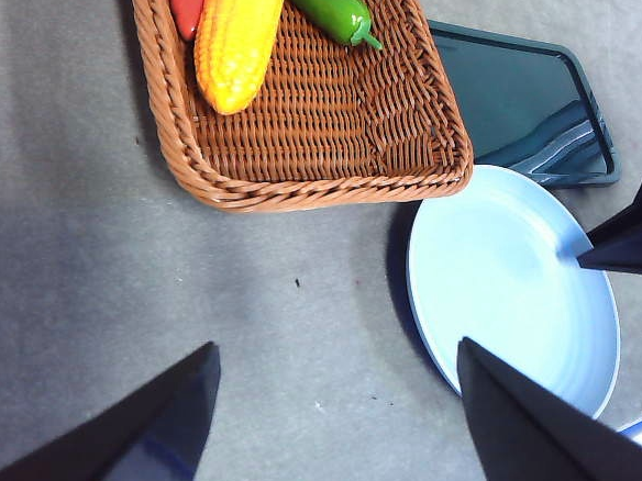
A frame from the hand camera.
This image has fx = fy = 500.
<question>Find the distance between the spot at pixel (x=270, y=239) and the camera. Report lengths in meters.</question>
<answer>around 0.315 meters</answer>
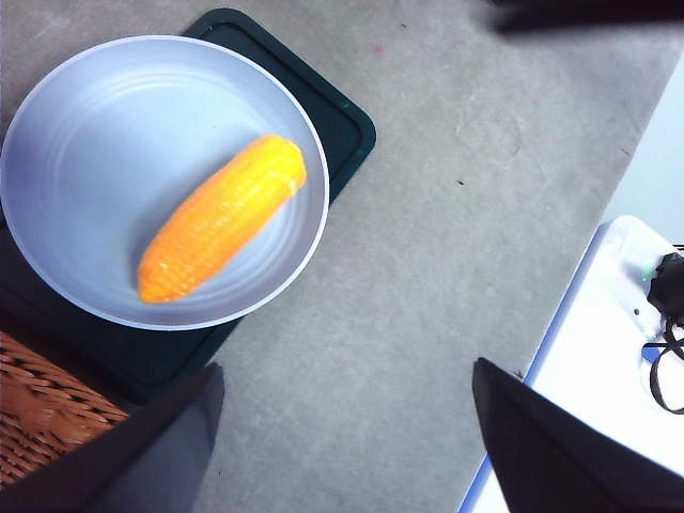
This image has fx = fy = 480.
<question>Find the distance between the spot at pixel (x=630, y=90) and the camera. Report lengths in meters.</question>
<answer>around 0.497 meters</answer>
